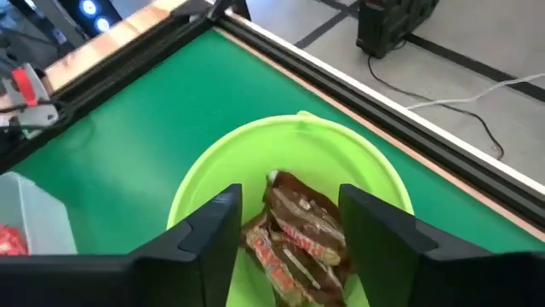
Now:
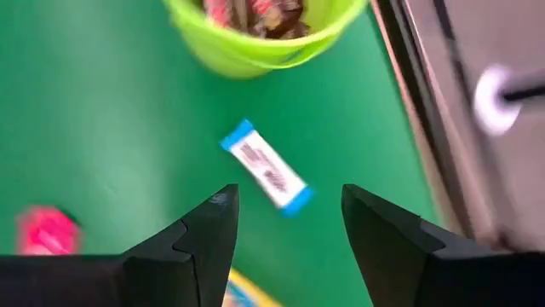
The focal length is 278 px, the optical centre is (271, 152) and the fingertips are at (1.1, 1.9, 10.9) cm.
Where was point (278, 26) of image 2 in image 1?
[339, 261]
